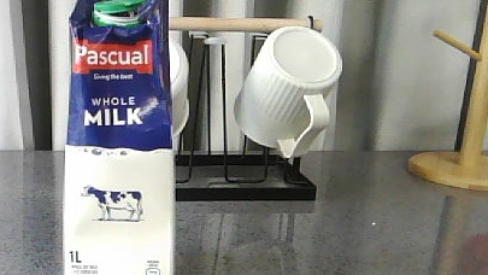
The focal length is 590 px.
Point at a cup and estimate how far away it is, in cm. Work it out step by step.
Location: (281, 109)
Opposite edges: (263, 144), (320, 35)
Size in the image = √((320 − 263)² + (144 − 35)²) = 123 px
True size ≈ 11.7 cm
Distance = focal length × true size ÷ size in the image = 590 × 11.7 ÷ 123 = 56.1 cm
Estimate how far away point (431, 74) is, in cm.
79.2
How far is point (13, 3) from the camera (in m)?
0.706
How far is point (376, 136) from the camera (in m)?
0.835
